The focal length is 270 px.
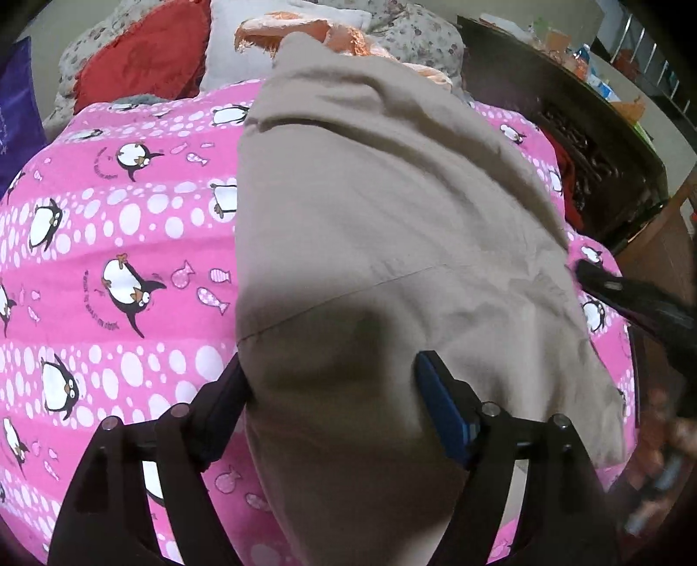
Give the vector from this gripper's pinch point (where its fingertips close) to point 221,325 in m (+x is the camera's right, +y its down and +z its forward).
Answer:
(-0.072, -0.009, 0.028)

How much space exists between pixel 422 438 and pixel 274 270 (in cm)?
9.4

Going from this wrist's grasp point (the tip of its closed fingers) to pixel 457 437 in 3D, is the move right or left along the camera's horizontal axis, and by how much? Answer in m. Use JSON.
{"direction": "right", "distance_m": 0.038}

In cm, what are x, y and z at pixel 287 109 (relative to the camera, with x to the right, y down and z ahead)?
(-3.0, -10.9, 13.9)

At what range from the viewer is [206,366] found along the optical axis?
150 millimetres

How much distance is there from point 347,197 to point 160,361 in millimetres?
152

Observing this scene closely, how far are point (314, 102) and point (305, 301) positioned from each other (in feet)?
0.411

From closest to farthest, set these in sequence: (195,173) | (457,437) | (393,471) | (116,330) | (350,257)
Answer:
(457,437) < (393,471) < (350,257) < (116,330) < (195,173)

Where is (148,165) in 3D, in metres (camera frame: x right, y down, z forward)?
(-0.162, -0.104, 0.176)

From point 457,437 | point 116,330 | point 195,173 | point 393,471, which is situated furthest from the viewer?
point 195,173

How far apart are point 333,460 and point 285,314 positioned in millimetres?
64

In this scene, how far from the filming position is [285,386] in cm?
10.0

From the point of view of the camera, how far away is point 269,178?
0.132 m

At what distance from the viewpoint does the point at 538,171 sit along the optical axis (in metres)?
0.350

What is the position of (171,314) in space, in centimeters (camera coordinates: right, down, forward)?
(-10.7, 1.9, 15.3)

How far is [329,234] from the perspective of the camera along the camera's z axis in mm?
120

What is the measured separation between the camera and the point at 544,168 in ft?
1.161

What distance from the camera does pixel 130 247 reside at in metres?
0.144

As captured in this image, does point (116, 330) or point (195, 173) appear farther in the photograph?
point (195, 173)

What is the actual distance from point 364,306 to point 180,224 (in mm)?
129

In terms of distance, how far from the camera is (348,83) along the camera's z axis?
14.3 centimetres

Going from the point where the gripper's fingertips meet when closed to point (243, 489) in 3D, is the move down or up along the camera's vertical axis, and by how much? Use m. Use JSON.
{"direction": "down", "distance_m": 0.088}

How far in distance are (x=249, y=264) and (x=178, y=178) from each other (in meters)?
0.126

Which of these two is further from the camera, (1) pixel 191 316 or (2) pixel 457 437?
(1) pixel 191 316

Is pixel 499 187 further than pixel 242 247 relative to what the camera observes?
Yes

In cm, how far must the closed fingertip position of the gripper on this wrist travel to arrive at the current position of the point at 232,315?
7.3

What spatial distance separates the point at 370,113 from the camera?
147 mm
